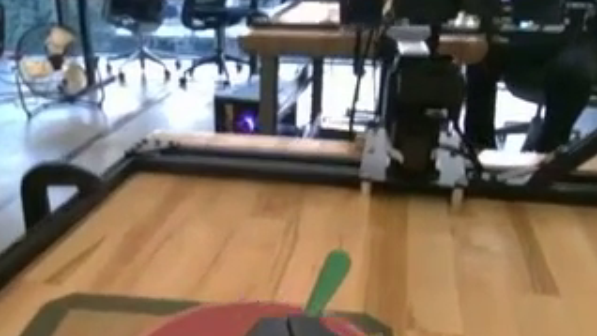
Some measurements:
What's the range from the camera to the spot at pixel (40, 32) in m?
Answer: 4.51 m
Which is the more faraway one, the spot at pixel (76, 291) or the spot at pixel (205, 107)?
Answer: the spot at pixel (205, 107)
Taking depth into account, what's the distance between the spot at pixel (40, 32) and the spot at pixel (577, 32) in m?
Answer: 3.66 m
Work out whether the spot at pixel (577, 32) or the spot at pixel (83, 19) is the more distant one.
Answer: the spot at pixel (83, 19)
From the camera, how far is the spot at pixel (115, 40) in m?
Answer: 4.66 m
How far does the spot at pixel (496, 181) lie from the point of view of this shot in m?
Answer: 0.77 m
